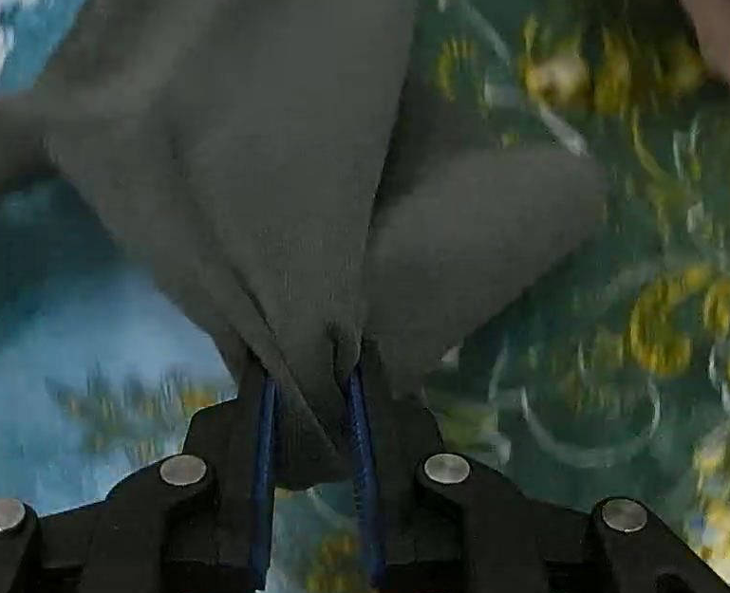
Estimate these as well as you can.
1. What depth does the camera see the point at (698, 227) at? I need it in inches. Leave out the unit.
10.9
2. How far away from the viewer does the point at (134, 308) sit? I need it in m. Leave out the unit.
0.339
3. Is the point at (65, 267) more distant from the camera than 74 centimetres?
No
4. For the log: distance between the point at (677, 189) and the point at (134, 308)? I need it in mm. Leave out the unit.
323
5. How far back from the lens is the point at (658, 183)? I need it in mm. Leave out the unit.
282
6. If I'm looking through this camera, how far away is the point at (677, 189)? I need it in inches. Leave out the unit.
11.0
